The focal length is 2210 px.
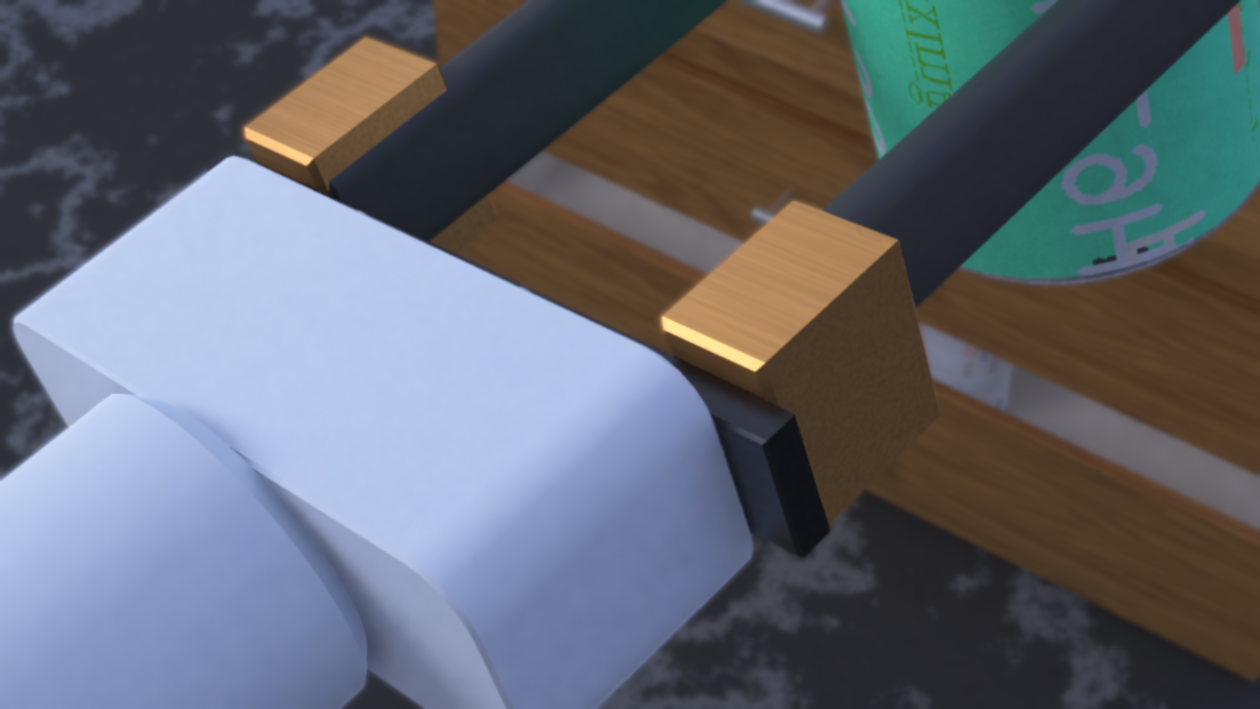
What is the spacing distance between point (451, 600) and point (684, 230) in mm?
1598

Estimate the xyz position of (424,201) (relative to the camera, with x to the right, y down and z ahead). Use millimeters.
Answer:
(-31, -23, 331)

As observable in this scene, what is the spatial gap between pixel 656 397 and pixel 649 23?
0.369 feet

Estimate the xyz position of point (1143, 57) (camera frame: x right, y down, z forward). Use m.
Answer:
(0.072, -0.042, 0.311)

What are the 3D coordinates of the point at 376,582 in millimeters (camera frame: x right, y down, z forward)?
(-29, 26, 256)

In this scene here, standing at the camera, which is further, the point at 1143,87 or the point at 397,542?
the point at 1143,87

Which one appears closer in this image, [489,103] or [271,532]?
[271,532]

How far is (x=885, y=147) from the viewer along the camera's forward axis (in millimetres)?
370

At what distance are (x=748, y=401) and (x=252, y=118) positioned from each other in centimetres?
174.9

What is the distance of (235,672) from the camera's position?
10.05 inches

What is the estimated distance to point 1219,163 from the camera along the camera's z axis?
0.354 m

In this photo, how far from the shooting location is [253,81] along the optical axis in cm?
199.7

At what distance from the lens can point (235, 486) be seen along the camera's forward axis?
25.8 centimetres

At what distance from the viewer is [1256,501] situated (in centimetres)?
162.0

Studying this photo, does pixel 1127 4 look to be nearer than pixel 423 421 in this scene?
No

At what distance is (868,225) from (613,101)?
4.359 ft

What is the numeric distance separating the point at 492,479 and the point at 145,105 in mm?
1791

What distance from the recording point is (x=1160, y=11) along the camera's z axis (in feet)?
1.017

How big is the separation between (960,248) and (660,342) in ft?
4.518

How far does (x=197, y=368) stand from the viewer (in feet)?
0.915

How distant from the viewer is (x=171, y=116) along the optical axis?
1.964m

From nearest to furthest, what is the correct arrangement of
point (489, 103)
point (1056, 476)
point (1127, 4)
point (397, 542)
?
point (397, 542) < point (1127, 4) < point (489, 103) < point (1056, 476)

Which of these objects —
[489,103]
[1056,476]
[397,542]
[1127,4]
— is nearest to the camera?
[397,542]
